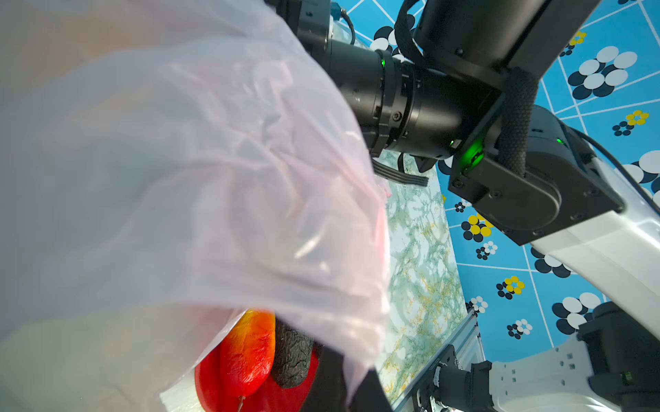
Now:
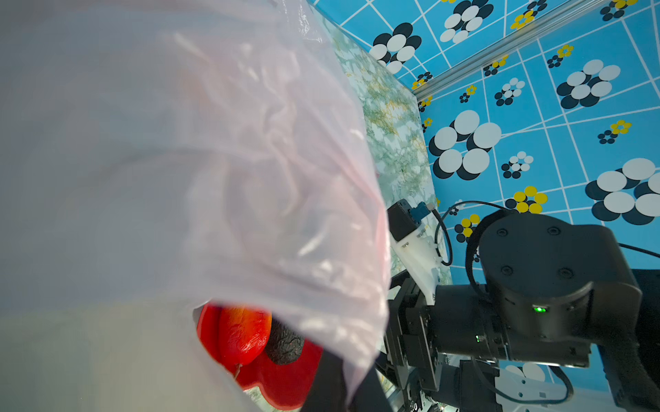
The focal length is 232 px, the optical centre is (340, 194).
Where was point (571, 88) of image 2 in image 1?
[584, 77]
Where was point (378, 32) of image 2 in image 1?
[379, 25]
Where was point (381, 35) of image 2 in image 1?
[381, 29]
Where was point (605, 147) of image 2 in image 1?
[621, 141]
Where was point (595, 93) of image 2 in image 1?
[610, 82]
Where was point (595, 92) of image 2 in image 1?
[610, 81]
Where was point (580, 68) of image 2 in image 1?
[593, 56]
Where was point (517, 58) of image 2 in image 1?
hidden
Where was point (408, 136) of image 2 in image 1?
hidden
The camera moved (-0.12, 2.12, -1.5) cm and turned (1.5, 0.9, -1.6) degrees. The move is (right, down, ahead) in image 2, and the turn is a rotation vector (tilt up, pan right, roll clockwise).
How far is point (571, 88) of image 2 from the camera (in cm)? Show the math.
Same point in image 1: (584, 77)
Lens distortion: small, but non-square pixels can throw off triangulation
Estimated depth ~ 61.3 cm
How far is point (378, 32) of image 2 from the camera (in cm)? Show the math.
Same point in image 1: (379, 25)
Lens distortion: small, but non-square pixels can throw off triangulation
Estimated depth ~ 62.4 cm
